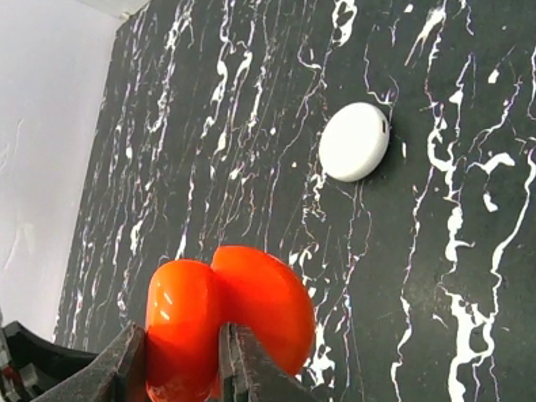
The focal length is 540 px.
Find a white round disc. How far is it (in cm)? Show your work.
Position in the image: (353, 145)
Edge pixels: (335, 179), (372, 105)
Span in pixels = sqrt((372 - 335)**2 + (179 - 105)**2) = 83 px
Real span ~ 4.9 cm
Depth = focal length * real span / span in pixels = 540 * 4.9 / 83 = 31.9 cm
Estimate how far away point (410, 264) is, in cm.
29.6
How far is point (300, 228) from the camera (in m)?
0.38
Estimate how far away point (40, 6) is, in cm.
83.5
